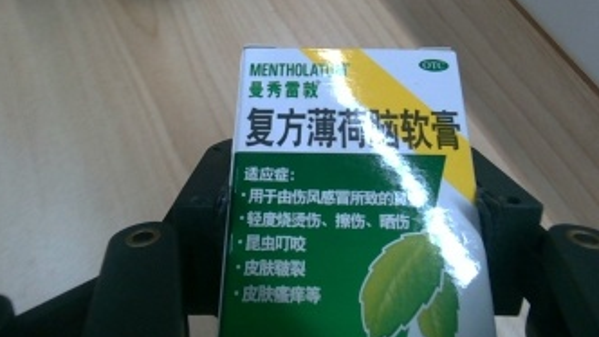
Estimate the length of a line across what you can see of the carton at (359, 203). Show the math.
Real span: about 4.2 cm
Edge pixels: (231, 203), (473, 203)
Span in the image = 473 - 231 = 242 px
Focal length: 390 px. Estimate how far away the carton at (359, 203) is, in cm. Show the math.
Distance = focal length * real span / span in the image = 390 * 4.2 / 242 = 6.8 cm
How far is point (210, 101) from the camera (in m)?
0.165
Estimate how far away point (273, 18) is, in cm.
18.1
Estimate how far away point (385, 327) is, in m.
0.061
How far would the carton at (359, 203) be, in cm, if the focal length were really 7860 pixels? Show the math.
Distance = focal length * real span / span in the image = 7860 * 4.2 / 242 = 136.4 cm
